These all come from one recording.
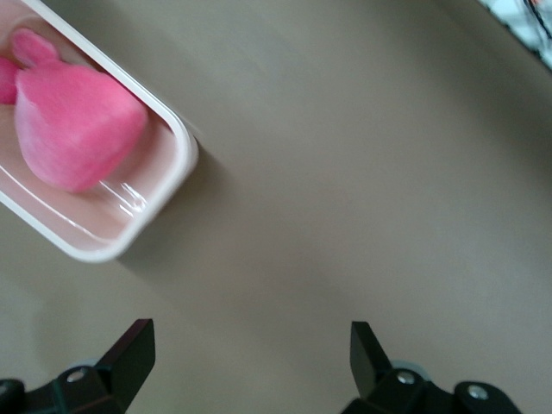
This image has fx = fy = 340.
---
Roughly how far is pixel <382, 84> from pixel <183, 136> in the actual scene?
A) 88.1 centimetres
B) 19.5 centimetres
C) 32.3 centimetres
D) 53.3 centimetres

C

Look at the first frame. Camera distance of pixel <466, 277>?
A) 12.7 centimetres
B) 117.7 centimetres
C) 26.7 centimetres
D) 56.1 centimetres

D

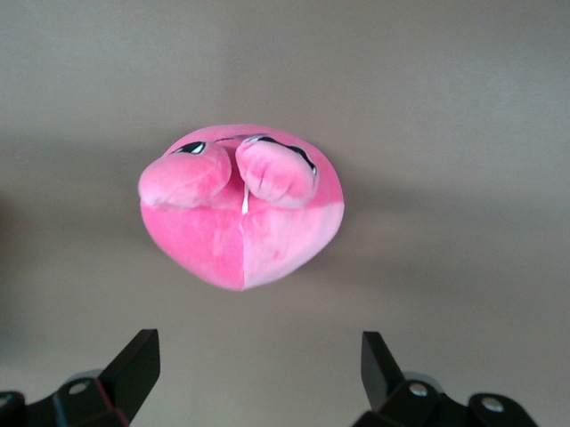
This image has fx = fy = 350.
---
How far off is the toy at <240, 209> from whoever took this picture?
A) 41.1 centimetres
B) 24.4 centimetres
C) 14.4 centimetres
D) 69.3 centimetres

B

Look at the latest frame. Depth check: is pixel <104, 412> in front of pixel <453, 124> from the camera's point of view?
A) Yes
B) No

A

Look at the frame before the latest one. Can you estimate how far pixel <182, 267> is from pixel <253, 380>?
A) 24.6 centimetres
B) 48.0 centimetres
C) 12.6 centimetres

A

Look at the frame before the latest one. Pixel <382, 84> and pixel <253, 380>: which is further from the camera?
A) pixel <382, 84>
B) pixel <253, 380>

B

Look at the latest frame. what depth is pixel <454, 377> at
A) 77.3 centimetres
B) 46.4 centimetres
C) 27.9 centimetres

B

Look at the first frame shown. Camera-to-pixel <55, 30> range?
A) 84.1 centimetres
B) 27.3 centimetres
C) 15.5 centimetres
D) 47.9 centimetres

D

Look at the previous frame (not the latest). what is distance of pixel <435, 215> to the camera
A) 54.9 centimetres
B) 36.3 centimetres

A

